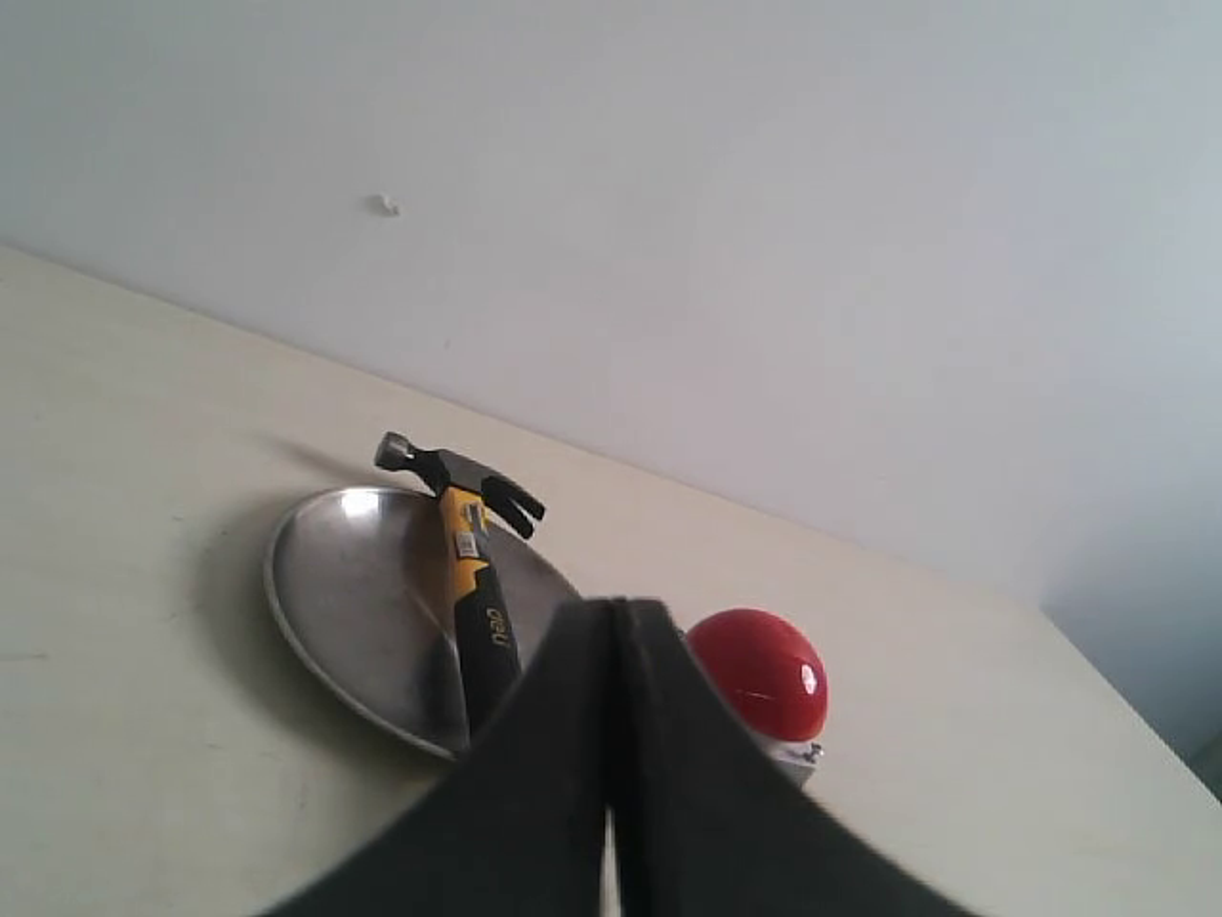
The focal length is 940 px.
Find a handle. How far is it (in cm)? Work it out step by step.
Position in the image: (489, 667)
Edges: (453, 612), (504, 605)
Span in pixels = sqrt((504 - 453)**2 + (612 - 605)**2) = 51 px
Actual span ~ 2.6 cm
Distance from the camera = focal length * actual span / span in pixels = 940 * 2.6 / 51 = 47.9 cm
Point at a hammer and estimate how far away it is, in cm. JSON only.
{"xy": [464, 486], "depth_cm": 56.7}
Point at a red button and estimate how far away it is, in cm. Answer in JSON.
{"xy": [757, 658], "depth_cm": 52.4}
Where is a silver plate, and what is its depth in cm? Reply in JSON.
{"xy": [354, 568], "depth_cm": 49.6}
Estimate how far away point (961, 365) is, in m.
0.839
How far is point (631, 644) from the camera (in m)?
0.101
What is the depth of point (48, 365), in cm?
51.8
